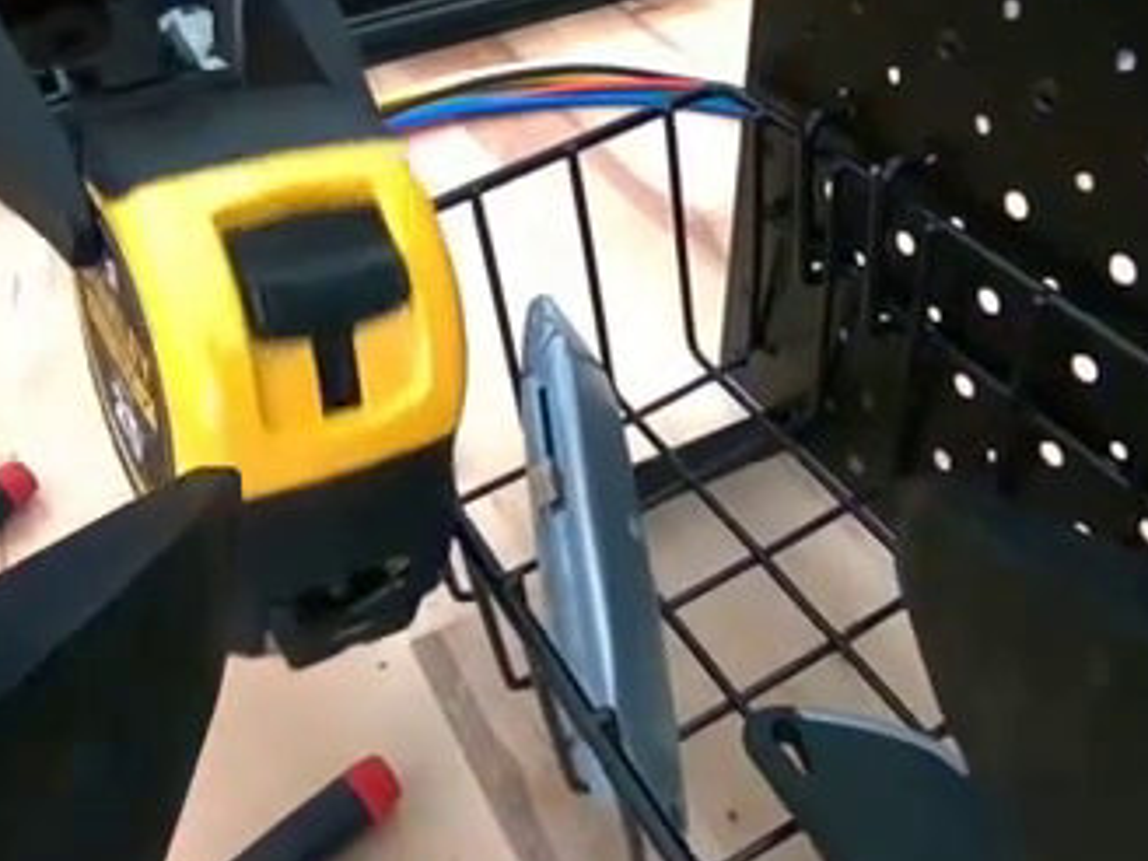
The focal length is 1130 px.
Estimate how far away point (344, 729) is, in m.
0.302
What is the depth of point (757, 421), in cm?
36.8
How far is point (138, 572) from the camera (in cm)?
8.0
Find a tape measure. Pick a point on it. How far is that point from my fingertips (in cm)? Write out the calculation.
Where the fingertips would meet: at (580, 505), depth ≈ 10.9 cm
Tape measure: at (267, 295), depth ≈ 16.1 cm
Ahead = object depth − fingertip depth = 16.1 − 10.9 = 5.2 cm
Right of the fingertips ≈ -3.9 cm
Down from the fingertips ≈ -2.1 cm
Total distance = √(ahead² + right² + down²) = √(5.2² + (-3.9)² + (-2.1)²) = 6.8 cm
